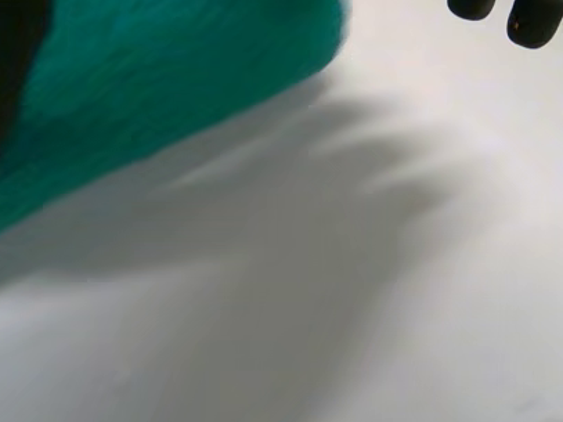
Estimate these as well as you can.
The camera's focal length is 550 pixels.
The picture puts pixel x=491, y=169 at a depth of 8.6 in.
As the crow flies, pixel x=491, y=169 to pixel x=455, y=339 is 3.5 in.
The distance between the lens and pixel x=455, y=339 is 6.2 in.
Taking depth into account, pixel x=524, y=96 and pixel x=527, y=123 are 1.1 in apart.
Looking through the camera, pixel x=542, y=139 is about 9.8 in away.
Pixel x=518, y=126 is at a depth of 9.8 in.
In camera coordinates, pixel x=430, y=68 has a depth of 10.0 in.
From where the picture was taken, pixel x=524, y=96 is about 10.7 in away.
